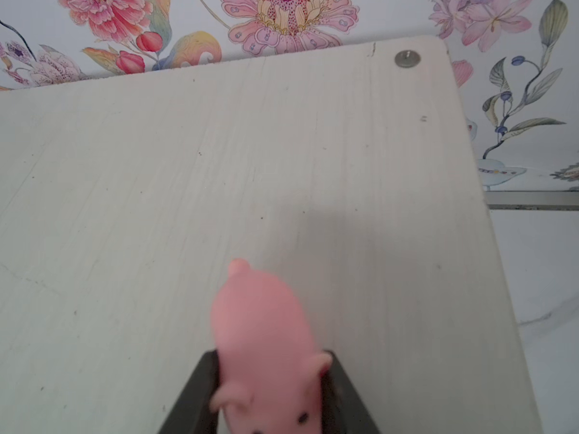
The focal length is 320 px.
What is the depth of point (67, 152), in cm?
20.0
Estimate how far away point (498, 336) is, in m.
0.094
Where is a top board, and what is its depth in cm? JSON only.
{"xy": [115, 236], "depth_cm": 15.2}
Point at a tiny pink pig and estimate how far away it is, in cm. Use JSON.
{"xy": [264, 336], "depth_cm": 8.7}
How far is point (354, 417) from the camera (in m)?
0.070
